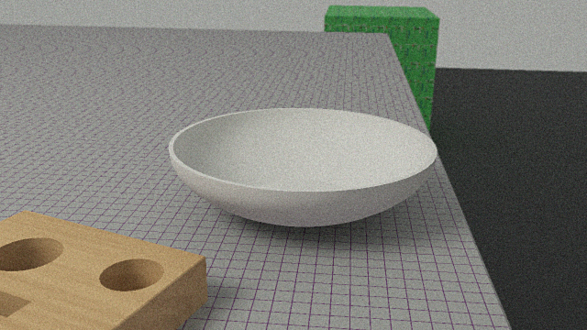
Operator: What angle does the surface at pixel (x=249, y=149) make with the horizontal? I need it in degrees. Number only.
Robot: 37
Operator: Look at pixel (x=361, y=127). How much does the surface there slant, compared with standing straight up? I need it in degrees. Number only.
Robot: 23
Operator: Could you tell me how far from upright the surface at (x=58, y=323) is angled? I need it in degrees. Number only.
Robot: 90
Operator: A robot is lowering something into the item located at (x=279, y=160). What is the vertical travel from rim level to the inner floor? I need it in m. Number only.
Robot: 0.039
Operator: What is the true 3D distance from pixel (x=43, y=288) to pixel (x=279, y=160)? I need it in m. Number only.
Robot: 0.208
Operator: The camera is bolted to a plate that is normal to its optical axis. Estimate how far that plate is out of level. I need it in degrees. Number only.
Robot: 70
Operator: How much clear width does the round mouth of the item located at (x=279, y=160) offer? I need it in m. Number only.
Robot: 0.155
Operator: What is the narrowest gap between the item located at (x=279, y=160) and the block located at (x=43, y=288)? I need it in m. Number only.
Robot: 0.041
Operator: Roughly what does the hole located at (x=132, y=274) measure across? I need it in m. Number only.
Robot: 0.026
